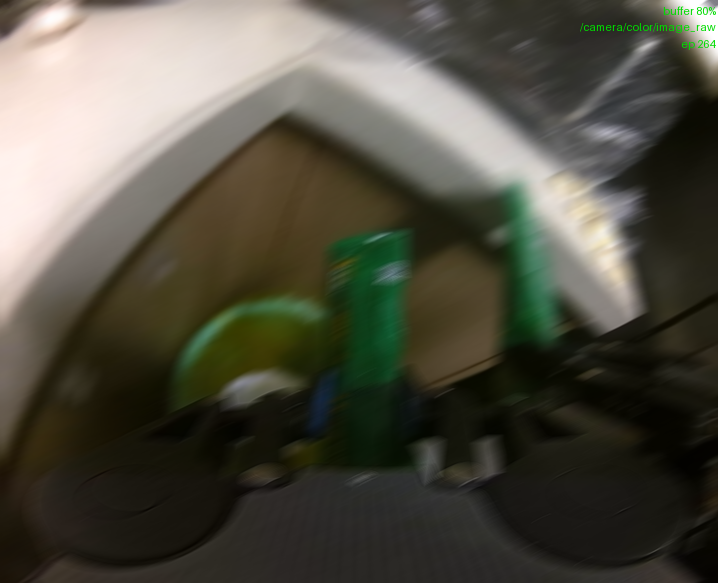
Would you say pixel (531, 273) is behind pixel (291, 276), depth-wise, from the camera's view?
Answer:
No
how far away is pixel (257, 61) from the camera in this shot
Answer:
About 0.208 meters
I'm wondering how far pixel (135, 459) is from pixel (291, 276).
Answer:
About 0.443 meters
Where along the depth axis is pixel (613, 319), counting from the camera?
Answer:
About 0.309 meters
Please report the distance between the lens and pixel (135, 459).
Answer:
About 0.056 meters
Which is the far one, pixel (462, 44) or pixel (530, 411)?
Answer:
Pixel (462, 44)
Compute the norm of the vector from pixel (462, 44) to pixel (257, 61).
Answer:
About 0.237 meters
